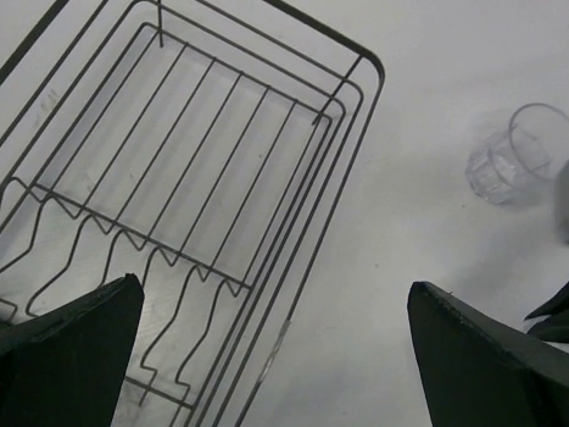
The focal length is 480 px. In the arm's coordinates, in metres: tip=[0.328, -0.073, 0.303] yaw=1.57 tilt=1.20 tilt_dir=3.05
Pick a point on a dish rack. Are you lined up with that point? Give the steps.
Dish rack: at (169, 131)
Where the gripper would land if it went straight down: (213, 349)
Offset right in the image ≈ -0.055 m
Offset up in the image ≈ 0.201 m
Image right, in the arm's axes = (cos(yaw), sin(yaw)) = (cos(1.57), sin(1.57)) = (0.001, 1.000)
Image up, in the arm's axes = (-sin(yaw), cos(yaw)) = (-1.000, 0.001)
Move = offset right * image right + offset up * image up = -0.055 * (0.001, 1.000) + 0.201 * (-1.000, 0.001) = (-0.201, -0.055) m
Target = tip + move = (0.328, -0.073) + (-0.201, -0.055) = (0.127, -0.128) m
Distance to move = sqrt((-0.201)^2 + (-0.055)^2) = 0.208 m
Lined up (within 0.02 m)? 0.208 >= 0.02, so no
